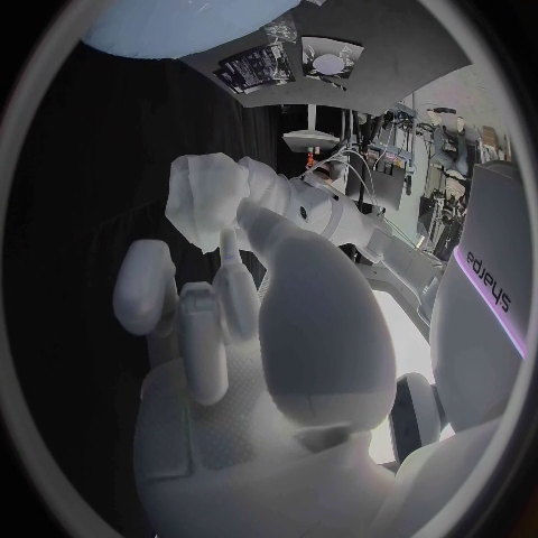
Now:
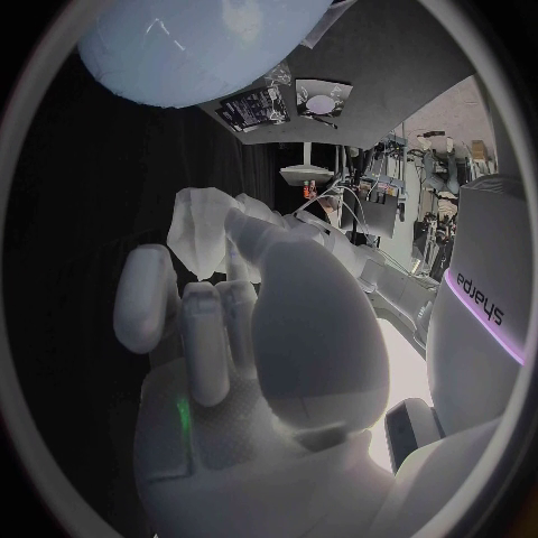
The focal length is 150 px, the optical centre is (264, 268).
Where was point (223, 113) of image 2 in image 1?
[222, 74]
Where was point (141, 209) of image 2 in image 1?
[139, 182]
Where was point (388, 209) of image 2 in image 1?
[395, 180]
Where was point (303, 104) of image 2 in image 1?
[309, 64]
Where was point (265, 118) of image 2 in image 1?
[267, 77]
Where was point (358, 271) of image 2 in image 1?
[365, 241]
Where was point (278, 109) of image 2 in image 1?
[282, 68]
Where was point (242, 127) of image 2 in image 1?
[243, 88]
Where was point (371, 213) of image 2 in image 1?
[377, 183]
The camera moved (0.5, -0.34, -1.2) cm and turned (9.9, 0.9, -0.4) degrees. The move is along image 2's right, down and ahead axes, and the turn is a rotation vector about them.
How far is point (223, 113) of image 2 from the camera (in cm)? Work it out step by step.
Match in image 1: (222, 74)
Lens distortion: too large to triangulate
Estimated depth ≈ 37.2 cm
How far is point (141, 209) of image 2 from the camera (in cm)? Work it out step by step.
Match in image 1: (139, 182)
Lens distortion: too large to triangulate
Estimated depth ≈ 49.5 cm
